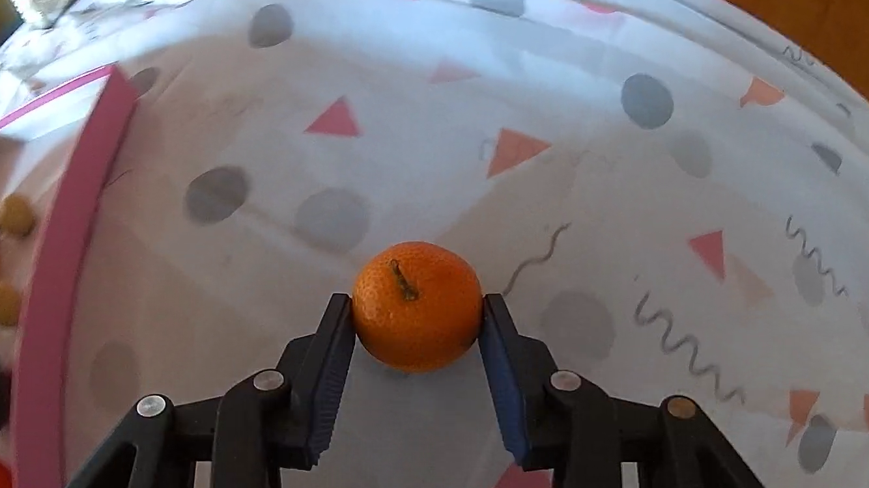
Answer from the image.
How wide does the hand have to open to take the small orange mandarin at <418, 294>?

3.7cm

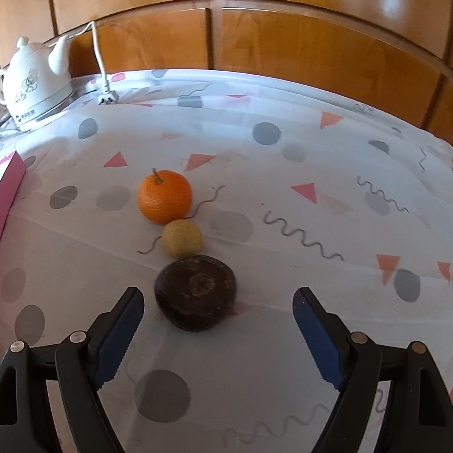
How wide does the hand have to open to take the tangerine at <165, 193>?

3.8cm

